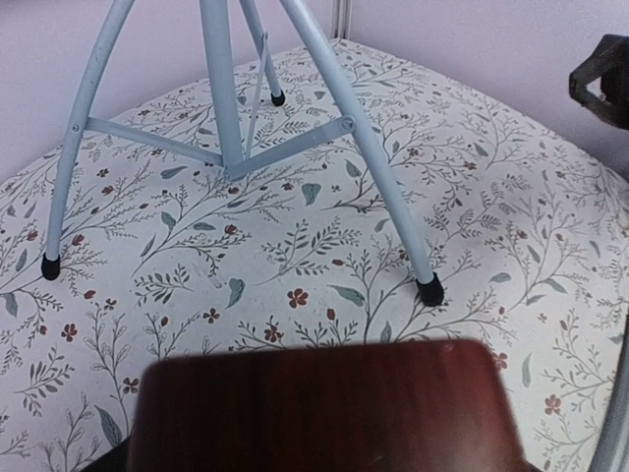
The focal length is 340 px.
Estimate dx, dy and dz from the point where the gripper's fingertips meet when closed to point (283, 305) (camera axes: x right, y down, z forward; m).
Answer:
(-0.022, 0.005, 0.160)

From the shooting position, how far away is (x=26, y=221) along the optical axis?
0.982ft

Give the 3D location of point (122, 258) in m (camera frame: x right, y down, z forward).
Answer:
(-0.175, 0.024, 0.275)

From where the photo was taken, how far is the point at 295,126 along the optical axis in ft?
1.383

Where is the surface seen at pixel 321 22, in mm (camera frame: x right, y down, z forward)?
(23, -490, 679)

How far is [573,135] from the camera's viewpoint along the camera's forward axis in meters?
0.485

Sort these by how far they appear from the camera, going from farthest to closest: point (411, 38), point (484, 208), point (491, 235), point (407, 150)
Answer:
point (411, 38) → point (407, 150) → point (484, 208) → point (491, 235)

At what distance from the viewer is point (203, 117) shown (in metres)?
0.436

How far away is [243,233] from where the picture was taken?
0.299 m

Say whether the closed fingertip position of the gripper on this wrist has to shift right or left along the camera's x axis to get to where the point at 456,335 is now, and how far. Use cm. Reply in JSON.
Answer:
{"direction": "right", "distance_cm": 11.3}

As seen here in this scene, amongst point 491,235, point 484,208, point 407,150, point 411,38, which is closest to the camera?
point 491,235

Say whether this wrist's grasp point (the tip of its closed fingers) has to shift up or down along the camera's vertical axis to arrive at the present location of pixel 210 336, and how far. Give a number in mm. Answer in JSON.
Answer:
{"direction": "down", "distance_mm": 26}

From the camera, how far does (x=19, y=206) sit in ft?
1.037

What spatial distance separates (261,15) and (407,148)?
0.413 metres

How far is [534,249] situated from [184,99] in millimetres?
518

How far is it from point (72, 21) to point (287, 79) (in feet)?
1.180

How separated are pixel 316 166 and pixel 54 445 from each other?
14.35 inches

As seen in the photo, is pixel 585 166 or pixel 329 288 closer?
pixel 329 288

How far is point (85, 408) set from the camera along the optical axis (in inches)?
7.25

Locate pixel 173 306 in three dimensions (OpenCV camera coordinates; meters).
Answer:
(-0.110, 0.059, 0.247)

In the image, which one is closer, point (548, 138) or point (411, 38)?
point (548, 138)

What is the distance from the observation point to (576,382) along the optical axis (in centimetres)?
20.2

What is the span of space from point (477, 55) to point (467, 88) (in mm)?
82

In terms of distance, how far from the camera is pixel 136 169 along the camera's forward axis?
359 millimetres

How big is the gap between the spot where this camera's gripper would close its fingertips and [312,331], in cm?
14.7

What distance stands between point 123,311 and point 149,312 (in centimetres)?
2.5
